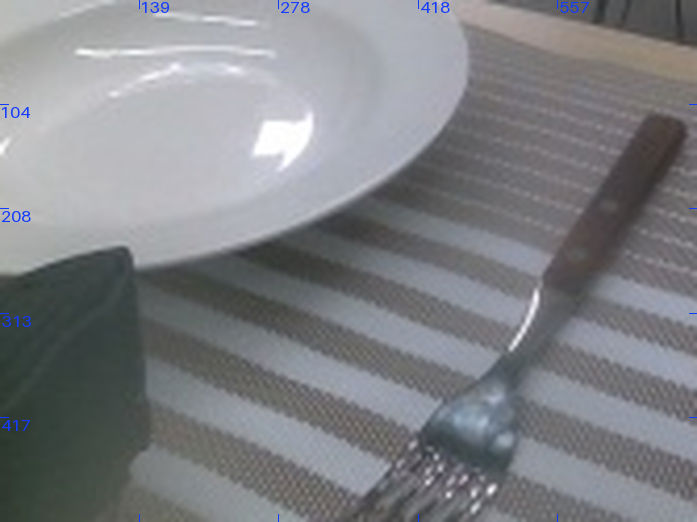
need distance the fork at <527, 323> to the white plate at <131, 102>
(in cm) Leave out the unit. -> 18.1
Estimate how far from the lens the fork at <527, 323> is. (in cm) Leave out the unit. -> 25.4
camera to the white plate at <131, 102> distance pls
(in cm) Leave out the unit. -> 35.2
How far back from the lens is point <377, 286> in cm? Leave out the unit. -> 27.1
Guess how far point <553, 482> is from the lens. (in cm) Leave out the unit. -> 21.3
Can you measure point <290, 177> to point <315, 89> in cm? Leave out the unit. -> 5.5
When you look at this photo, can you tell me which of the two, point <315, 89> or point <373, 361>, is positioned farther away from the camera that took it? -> point <315, 89>
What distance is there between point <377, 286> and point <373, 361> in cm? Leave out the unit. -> 3.0
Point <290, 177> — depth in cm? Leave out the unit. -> 29.9
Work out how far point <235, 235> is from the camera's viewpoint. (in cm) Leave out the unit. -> 24.1
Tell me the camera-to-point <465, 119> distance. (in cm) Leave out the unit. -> 33.9
